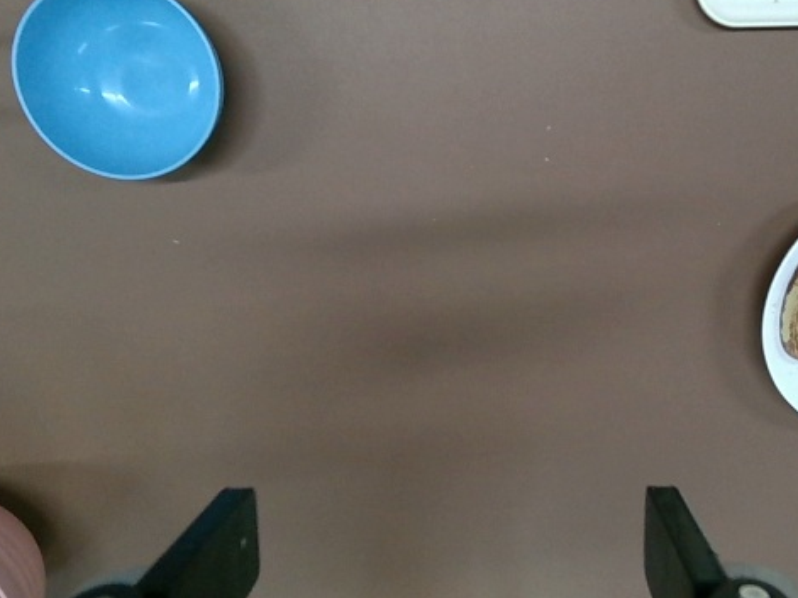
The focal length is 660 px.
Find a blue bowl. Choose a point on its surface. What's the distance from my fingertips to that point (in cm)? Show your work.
Where the fingertips would meet: pixel (453, 501), depth ≈ 16.4 cm
Blue bowl: pixel (114, 66), depth ≈ 47.4 cm
Forward = object depth − fingertip depth = 47.4 − 16.4 = 31.0 cm
Right of the fingertips ≈ -26.7 cm
Down from the fingertips ≈ -19.8 cm
Total distance = √(forward² + right² + down²) = √(31.0² + (-26.7)² + (-19.8)²) = 45.5 cm
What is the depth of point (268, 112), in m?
0.502
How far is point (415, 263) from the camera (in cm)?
53.8
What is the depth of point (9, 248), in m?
0.516
